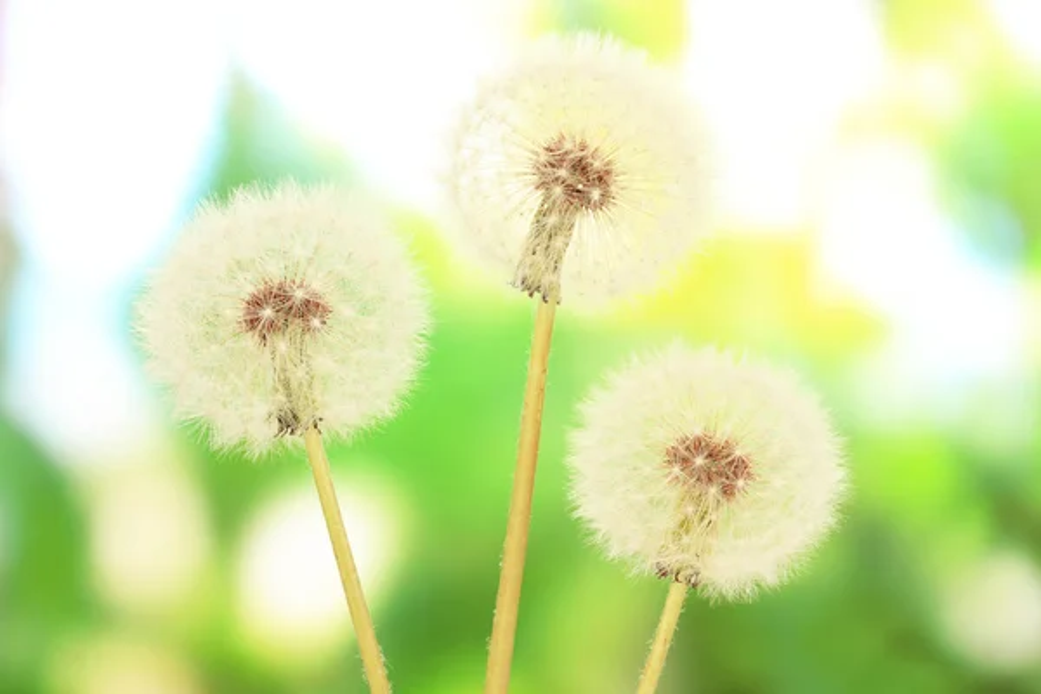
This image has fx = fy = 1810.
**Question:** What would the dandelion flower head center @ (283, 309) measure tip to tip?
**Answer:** I'd say 13 mm.

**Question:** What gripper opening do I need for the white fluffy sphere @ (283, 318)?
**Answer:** I'd put it at 45 mm.

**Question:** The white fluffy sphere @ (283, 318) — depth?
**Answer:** The camera is 281 mm from the white fluffy sphere @ (283, 318).

